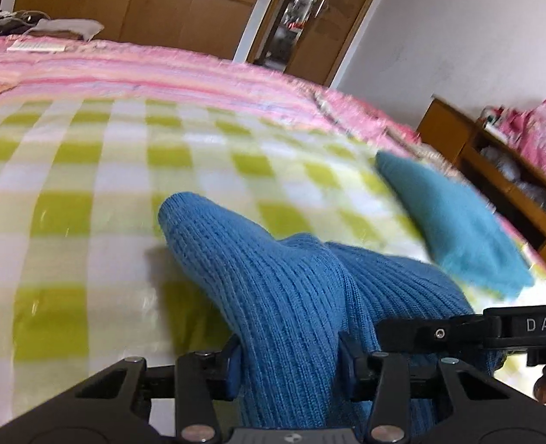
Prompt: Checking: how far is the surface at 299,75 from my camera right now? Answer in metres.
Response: 2.622 metres

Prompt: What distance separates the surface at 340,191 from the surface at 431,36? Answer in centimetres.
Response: 245.2 centimetres

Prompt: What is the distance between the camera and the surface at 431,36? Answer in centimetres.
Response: 204.5 centimetres

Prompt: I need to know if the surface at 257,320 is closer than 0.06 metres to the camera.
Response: Nope

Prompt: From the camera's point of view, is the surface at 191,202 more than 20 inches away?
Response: Nope

